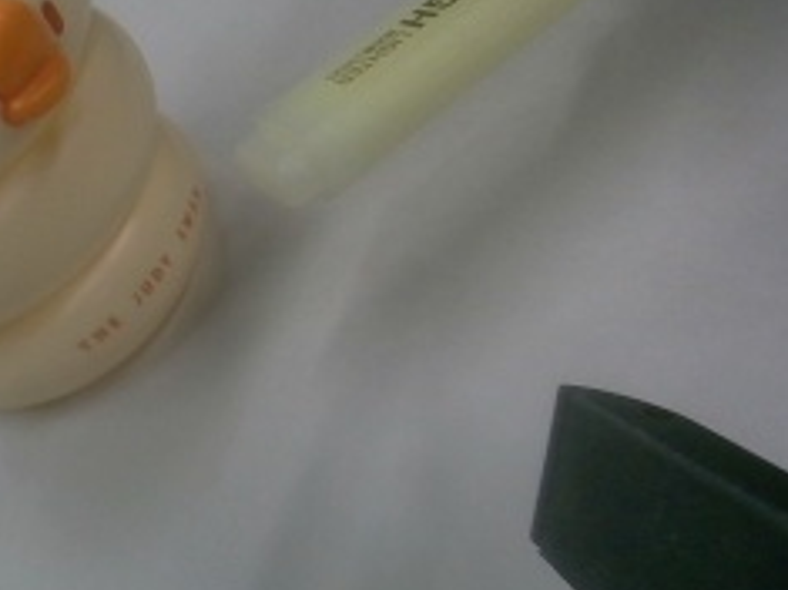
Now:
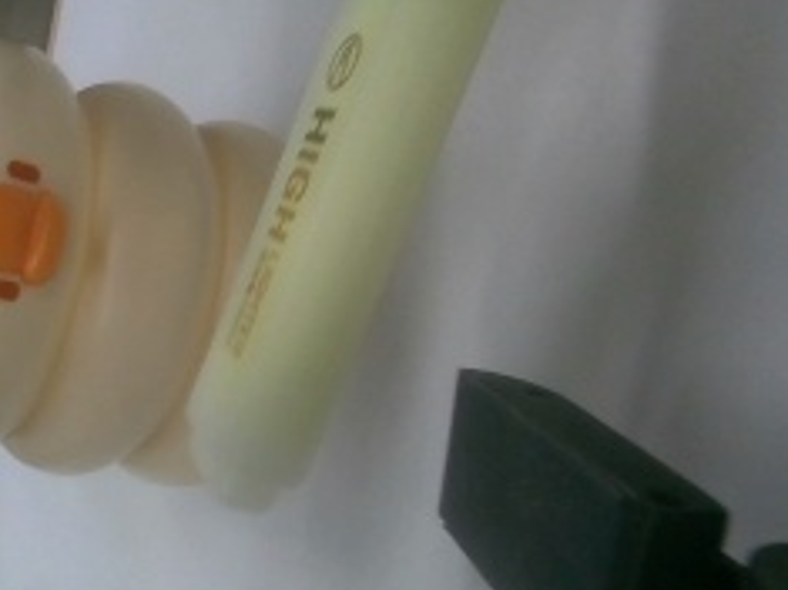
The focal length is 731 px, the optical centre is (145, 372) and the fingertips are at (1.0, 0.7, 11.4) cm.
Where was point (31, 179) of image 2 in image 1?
[56, 29]
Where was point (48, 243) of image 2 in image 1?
[44, 95]
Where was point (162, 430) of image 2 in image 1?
[12, 325]
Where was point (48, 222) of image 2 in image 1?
[55, 76]
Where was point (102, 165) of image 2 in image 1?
[88, 61]
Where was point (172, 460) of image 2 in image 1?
out of view
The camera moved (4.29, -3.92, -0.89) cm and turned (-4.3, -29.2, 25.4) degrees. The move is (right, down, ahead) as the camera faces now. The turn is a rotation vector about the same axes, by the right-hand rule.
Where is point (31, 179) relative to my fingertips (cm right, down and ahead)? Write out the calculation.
Same point in image 1: (56, 29)
Lens distortion: small
Without the rotation = (56, 29) rotated by (4.3, 29.2, -25.4) degrees = (268, -54)
Disparity in x = 268 - 31 = 237 px
Pixels from centre = 268 - 145 = 123 px
Depth = (focal length * move right - pixels from centre * move ahead) / disparity = (731 * 4.29 - 123 * (-0.89)) / 237 = (3135.99 - (-109.47)) / 237 = 3245.46 / 237 = 13.7 cm
Right of the camera = (x - centre x) * depth / focal length = (31 - 145) * 13.7 / 731 = -2.1 cm
Down from the camera = (y - centre y) * depth / focal length = (179 - 372) * 13.7 / 731 = -3.6 cm
Offset = (right, down, depth) - fingertips = (-2.1, -3.6, 13.7) - (1.0, 0.7, 11.4) = (-3.1, -4.3, 2.3) cm
If I closed now, would that point be between the fingertips? no
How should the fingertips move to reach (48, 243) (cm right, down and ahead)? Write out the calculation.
Same point in image 1: (44, 95)
Lens distortion: small
Without the rotation = (44, 95) rotated by (4.3, 29.2, -25.4) degrees = (287, 15)
Disparity in x = 287 - 48 = 239 px
Pixels from centre = 287 - 145 = 142 px
Depth = (focal length * move right - pixels from centre * move ahead) / disparity = (731 * 4.29 - 142 * (-0.89)) / 239 = (3135.99 - (-126.38)) / 239 = 3262.37 / 239 = 13.7 cm
Right of the camera = (x - centre x) * depth / focal length = (48 - 145) * 13.7 / 731 = -1.8 cm
Down from the camera = (y - centre y) * depth / focal length = (243 - 372) * 13.7 / 731 = -2.4 cm
Offset = (right, down, depth) - fingertips = (-1.8, -2.4, 13.7) - (1.0, 0.7, 11.4) = (-2.8, -3.1, 2.3) cm
If I closed now, would that point be between the fingertips? no
